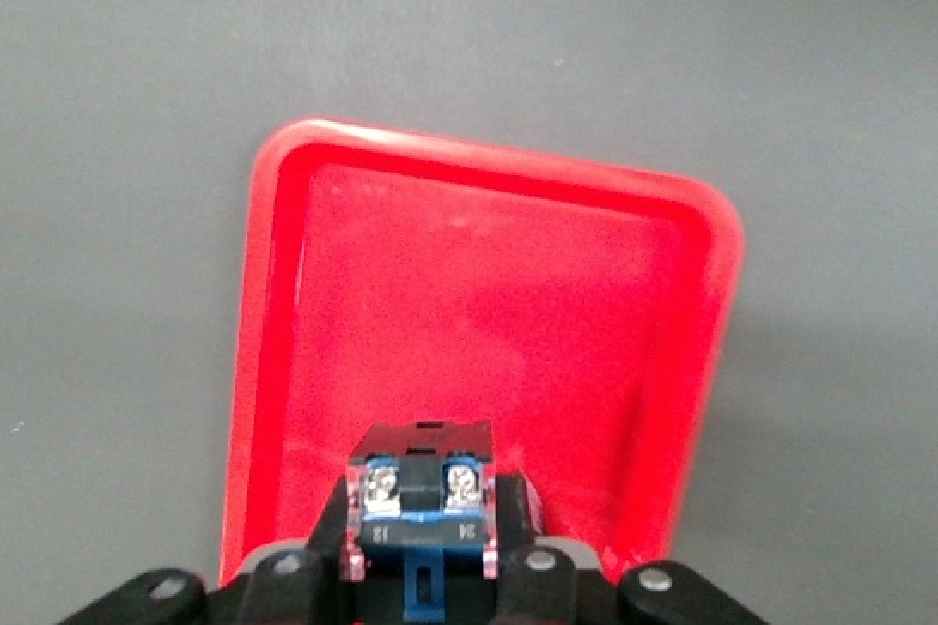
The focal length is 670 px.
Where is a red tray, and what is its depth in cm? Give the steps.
Position in the image: (543, 296)
Endpoints: (239, 348), (708, 387)
Span in pixels = sqrt((708 - 239)^2 + (387 - 348)^2) = 471 px
Real span ≈ 26.6 cm
Depth = focal length * real span / span in pixels = 670 * 26.6 / 471 = 37.8 cm
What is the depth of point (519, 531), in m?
0.13
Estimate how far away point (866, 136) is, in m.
0.36
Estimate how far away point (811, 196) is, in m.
0.37
